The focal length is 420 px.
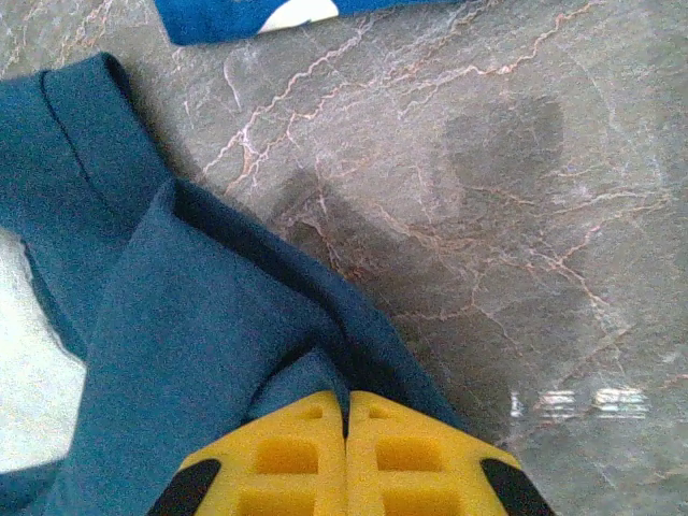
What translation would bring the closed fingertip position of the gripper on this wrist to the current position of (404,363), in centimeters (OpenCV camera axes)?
(1.4, -0.7, 1.4)

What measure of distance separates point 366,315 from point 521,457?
2.67 inches

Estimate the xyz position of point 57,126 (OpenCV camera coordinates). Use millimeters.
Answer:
(-88, -39, 126)

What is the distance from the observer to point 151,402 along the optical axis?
11.1 cm

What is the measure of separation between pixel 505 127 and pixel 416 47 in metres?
0.031

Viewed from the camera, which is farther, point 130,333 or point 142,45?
point 142,45

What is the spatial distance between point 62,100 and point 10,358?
0.108m

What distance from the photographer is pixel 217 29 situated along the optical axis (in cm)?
11.5

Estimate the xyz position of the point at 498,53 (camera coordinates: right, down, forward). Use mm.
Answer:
(37, -49, 102)

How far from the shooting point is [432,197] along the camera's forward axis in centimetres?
11.5

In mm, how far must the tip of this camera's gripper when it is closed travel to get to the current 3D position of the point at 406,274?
45

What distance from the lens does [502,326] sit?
0.386 feet

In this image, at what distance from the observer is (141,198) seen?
0.414 ft

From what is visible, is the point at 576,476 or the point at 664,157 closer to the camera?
the point at 664,157

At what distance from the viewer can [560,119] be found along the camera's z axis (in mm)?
101

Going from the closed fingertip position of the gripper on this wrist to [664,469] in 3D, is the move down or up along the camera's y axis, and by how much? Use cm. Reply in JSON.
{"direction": "down", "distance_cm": 2.3}

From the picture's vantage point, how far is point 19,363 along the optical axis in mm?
166

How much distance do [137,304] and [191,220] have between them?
0.026m

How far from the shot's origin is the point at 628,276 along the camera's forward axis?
0.105 meters

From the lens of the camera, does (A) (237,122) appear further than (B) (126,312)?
Yes

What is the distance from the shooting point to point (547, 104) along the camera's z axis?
10.2 cm

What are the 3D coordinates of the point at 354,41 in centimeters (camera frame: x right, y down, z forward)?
(0.2, -5.7, 11.3)

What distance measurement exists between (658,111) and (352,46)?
7.6 cm

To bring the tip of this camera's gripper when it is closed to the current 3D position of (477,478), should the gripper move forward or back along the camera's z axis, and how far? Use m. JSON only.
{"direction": "back", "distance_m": 0.035}

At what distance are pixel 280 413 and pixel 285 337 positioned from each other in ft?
0.075
